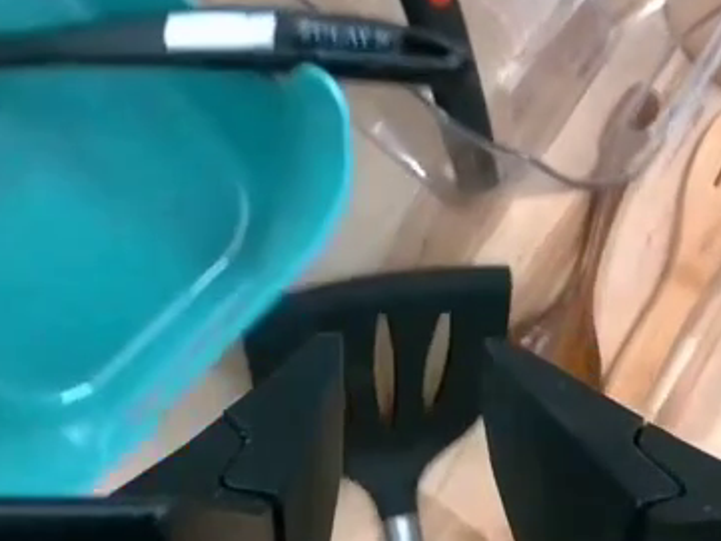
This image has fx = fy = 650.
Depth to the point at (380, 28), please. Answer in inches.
I'd estimate 8.7 inches.
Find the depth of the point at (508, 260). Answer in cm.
Approximately 33.9 centimetres.
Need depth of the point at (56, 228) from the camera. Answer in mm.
About 289 millimetres.
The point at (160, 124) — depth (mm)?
303 millimetres or so.
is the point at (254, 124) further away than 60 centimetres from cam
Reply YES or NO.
NO
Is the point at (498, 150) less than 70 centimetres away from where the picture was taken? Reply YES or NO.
YES
